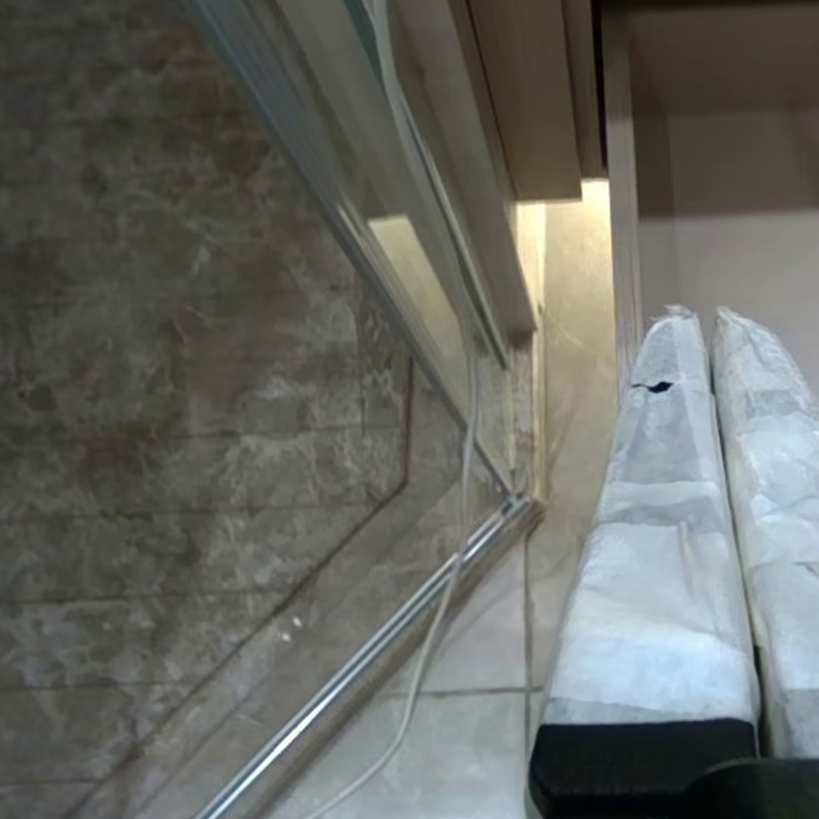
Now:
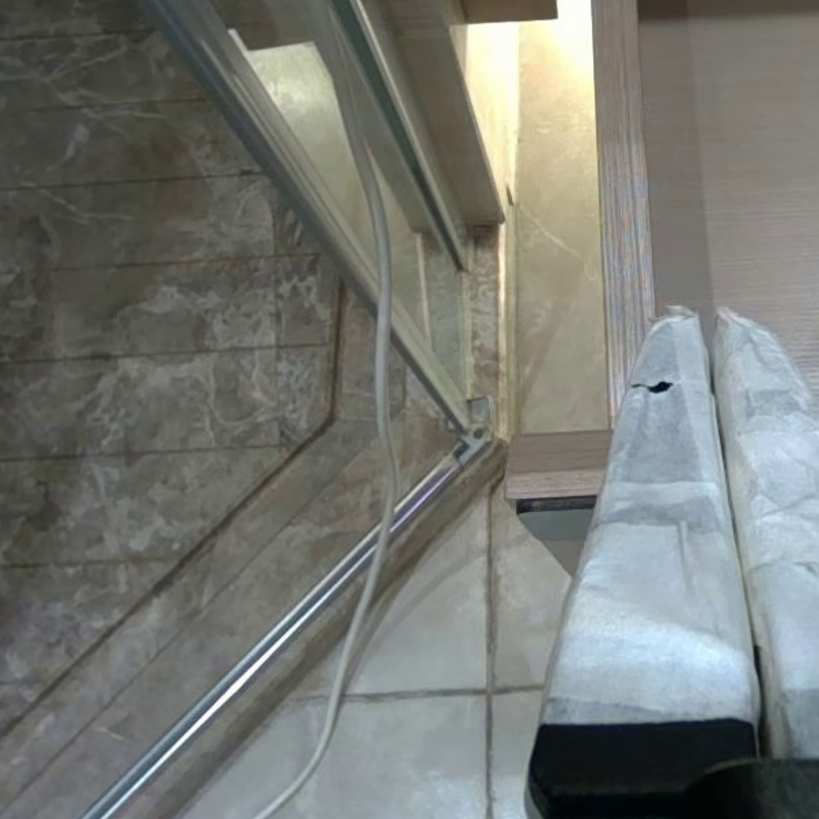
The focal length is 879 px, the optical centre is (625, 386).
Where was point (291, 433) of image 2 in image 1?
[375, 494]
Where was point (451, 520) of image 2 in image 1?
[497, 560]
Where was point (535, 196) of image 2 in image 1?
[559, 305]
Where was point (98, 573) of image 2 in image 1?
[232, 600]
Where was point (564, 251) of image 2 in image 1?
[581, 350]
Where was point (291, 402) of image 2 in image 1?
[374, 470]
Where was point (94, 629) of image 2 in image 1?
[230, 642]
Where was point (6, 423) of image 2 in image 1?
[155, 484]
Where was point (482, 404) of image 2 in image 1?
[522, 473]
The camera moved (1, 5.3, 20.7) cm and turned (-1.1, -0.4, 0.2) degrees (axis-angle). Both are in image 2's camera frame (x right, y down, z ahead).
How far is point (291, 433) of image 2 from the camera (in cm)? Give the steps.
In image 1: (375, 494)
Lens distortion: small
With the camera's turn undone = (375, 494) rotated by (1.1, 0.4, -0.2) degrees = (383, 478)
Disparity in x = 383 - 291 = 92 px
Pixels from centre = 383 - 625 = -242 px
Depth = (focal length * move right - pixels from centre * move ahead) / disparity = (879 * 1 - (-242) * 20.7) / 92 = (879 - (-5009.4)) / 92 = 5888.4 / 92 = 64.0 cm
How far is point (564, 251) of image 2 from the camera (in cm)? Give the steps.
In image 1: (581, 350)
Lens distortion: small
With the camera's turn undone = (581, 350) rotated by (1.1, 0.4, -0.2) degrees = (587, 333)
Disparity in y = 333 - 251 = 82 px
Pixels from centre = 333 - 386 = -53 px
Depth = (focal length * move down - pixels from centre * move ahead) / disparity = (879 * 5.3 - (-53) * 20.7) / 82 = (4658.7 - (-1097.1)) / 82 = 5755.8 / 82 = 70.2 cm
